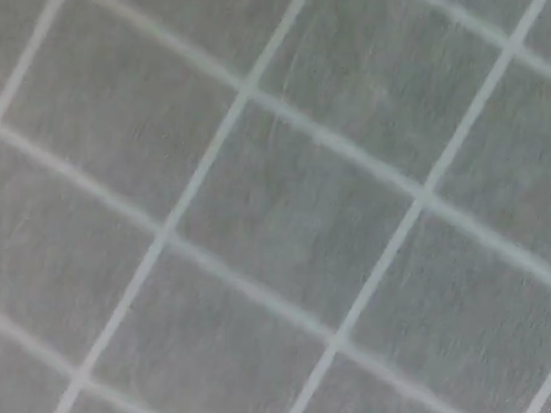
Point column 482, row 301 is at a depth of 26.2 cm.
The estimated depth of point column 187, row 381 from the camera is 28.3 cm.
As far as I can tell, point column 370, row 264 is 26.8 cm from the camera.
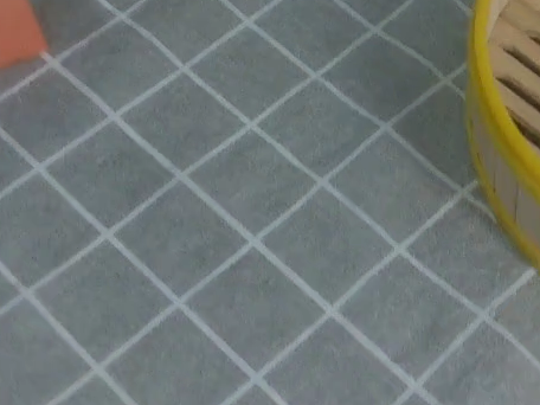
Point column 296, row 384 is at a depth of 43.9 cm.
The estimated depth of point column 197, row 180 from the camera is 49.7 cm.
As far as I can tell, point column 49, row 172 is 51.4 cm from the camera.
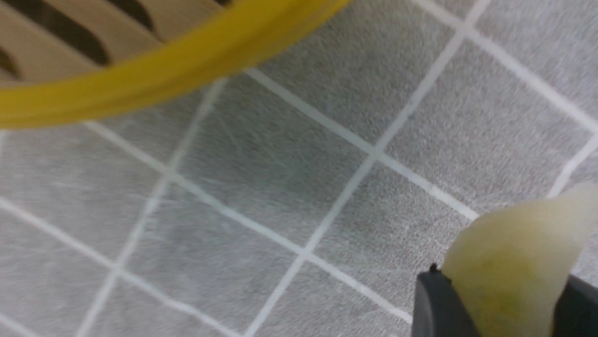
Point column 264, row 324 is at a depth of 17.3 cm.
The estimated depth of point column 231, row 258 from the camera is 16.7 cm.
As far as I can tell, point column 456, row 136 is 15.1 cm from the camera.
